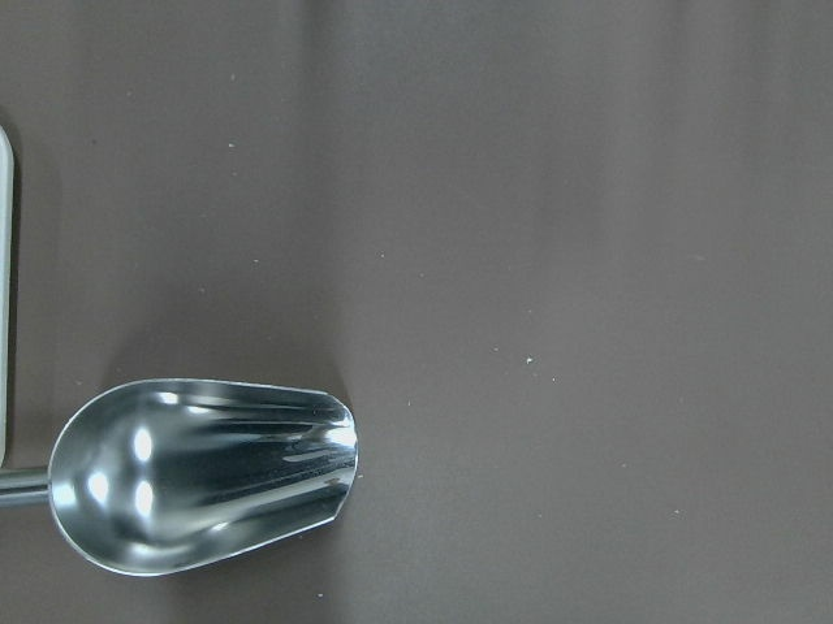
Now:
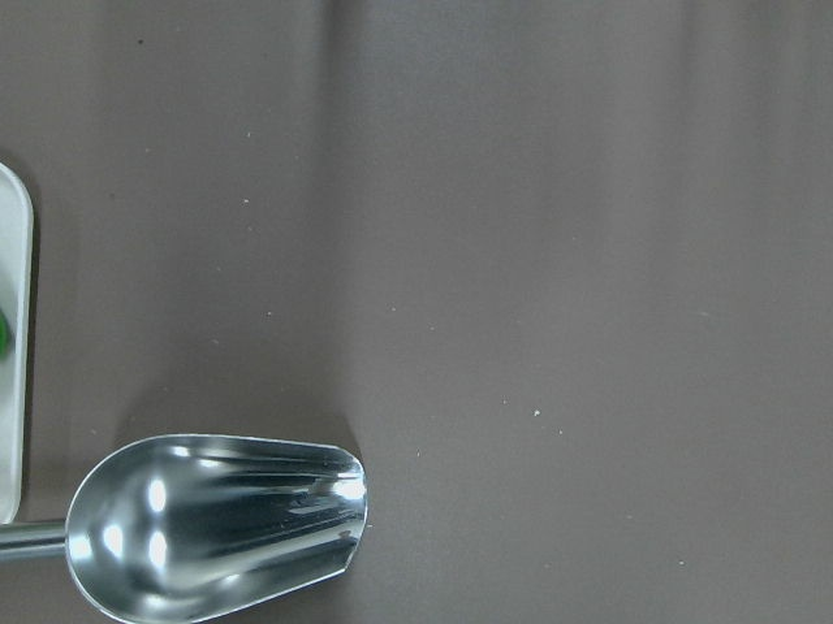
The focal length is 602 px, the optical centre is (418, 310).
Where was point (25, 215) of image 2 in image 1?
[5, 164]
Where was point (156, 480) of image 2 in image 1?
[142, 428]
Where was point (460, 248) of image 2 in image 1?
[450, 193]
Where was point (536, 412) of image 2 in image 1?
[528, 359]
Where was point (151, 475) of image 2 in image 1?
[137, 422]
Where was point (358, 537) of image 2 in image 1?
[348, 485]
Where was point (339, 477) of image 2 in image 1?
[329, 425]
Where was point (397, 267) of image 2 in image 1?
[386, 212]
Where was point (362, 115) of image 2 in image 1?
[349, 56]
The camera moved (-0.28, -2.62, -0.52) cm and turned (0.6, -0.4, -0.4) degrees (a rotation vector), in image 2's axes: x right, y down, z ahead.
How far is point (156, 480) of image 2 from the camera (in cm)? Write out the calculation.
Same point in image 1: (142, 428)
Lens distortion: small
Corrected for the turn = (142, 428) rotated by (-0.6, 0.4, 0.4) degrees = (146, 432)
Parallax in y = 432 - 480 = -48 px
Pixels from centre = 432 - 310 = 122 px
Depth = (focal length · move down - pixels from centre · move ahead) / parallax = (602 · (-2.62) - 122 · (-0.52)) / (-48) = (-1577.24 - (-63.44)) / (-48) = -1513.8 / (-48) = 31.5 cm
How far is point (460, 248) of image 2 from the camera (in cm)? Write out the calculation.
Same point in image 1: (450, 193)
Lens distortion: small
Corrected for the turn = (450, 193) rotated by (-0.6, 0.4, 0.4) degrees = (455, 200)
Parallax in y = 200 - 248 = -48 px
Pixels from centre = 200 - 310 = -110 px
Depth = (focal length · move down - pixels from centre · move ahead) / parallax = (602 · (-2.62) - (-110) · (-0.52)) / (-48) = (-1577.24 - 57.2) / (-48) = -1634.44 / (-48) = 34.1 cm
